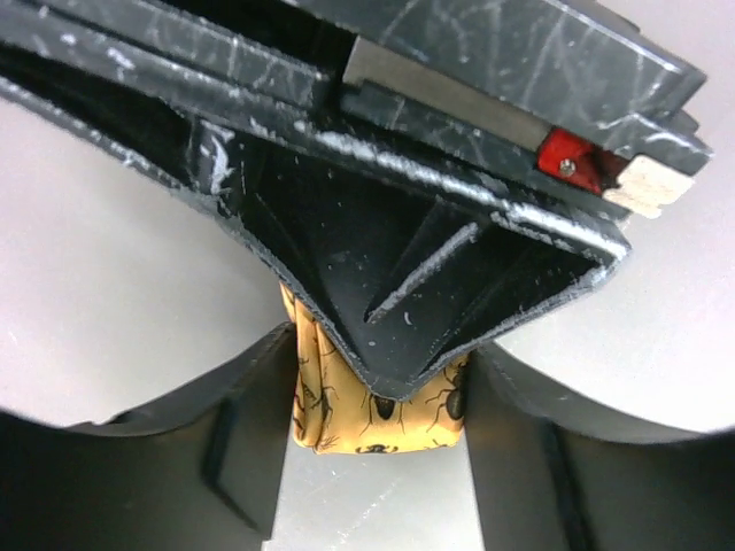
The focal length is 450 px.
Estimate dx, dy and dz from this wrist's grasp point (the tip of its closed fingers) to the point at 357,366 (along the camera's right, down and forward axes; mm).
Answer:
(-5, 5, -31)

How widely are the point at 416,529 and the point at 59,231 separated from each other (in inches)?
6.49

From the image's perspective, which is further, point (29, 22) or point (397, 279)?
point (397, 279)

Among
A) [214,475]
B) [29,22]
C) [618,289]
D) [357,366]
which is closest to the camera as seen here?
[29,22]

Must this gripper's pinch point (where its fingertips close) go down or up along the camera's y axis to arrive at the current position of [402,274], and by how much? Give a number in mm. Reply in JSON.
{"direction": "up", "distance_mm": 19}

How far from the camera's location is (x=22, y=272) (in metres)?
0.154

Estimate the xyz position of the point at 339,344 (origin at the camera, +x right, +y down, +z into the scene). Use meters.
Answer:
(-0.008, 0.017, 0.110)

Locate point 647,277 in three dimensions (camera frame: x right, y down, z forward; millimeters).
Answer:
(93, 0, 151)

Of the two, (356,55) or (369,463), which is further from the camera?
(369,463)

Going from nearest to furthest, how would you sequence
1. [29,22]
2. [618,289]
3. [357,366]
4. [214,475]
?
[29,22], [214,475], [357,366], [618,289]

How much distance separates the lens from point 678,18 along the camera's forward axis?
140mm

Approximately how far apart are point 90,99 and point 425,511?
16.1 centimetres

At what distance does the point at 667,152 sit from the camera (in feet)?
0.182

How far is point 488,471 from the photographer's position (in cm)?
10.4

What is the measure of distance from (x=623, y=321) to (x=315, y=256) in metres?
0.117

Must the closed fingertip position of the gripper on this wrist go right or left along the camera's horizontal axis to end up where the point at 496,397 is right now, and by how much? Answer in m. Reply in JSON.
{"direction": "right", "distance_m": 0.026}

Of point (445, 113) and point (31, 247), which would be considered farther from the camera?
point (31, 247)

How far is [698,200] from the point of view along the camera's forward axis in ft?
0.483

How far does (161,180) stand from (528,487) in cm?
7.7

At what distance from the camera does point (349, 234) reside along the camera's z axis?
3.46 inches

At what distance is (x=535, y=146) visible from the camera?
0.064 meters

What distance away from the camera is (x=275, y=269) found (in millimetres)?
86

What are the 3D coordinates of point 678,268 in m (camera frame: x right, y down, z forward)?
(0.103, -0.003, 0.150)

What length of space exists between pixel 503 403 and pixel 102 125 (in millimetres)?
84

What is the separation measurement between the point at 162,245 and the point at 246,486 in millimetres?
93

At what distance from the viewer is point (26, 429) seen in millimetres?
40

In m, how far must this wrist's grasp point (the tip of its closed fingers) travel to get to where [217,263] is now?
0.059
